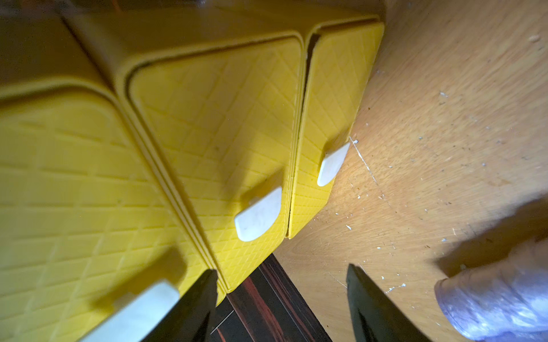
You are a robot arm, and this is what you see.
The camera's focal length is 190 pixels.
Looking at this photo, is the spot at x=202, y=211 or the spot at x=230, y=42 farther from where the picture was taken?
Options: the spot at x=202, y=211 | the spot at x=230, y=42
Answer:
the spot at x=202, y=211
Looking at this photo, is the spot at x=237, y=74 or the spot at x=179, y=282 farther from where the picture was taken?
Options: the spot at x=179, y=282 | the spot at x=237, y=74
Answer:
the spot at x=179, y=282
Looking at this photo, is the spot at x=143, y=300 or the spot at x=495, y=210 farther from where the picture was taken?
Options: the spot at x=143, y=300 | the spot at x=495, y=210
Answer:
the spot at x=495, y=210
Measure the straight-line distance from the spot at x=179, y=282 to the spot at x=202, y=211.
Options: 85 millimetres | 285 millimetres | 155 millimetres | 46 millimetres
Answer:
46 millimetres
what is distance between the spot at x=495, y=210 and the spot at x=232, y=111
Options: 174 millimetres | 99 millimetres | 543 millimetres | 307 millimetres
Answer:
174 millimetres
